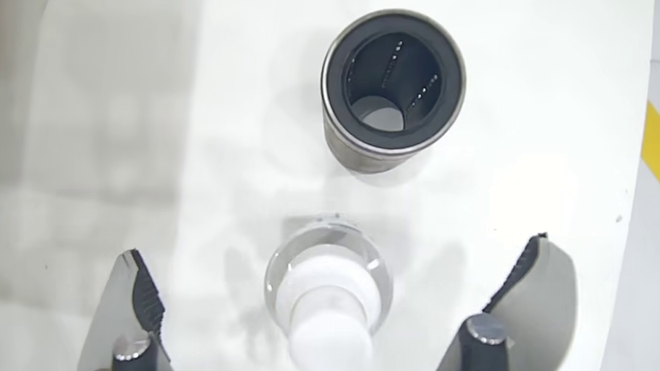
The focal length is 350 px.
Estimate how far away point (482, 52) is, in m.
0.183
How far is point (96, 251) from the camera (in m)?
0.203
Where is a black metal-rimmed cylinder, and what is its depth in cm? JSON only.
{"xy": [395, 70], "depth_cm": 14.9}
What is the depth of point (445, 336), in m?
0.194
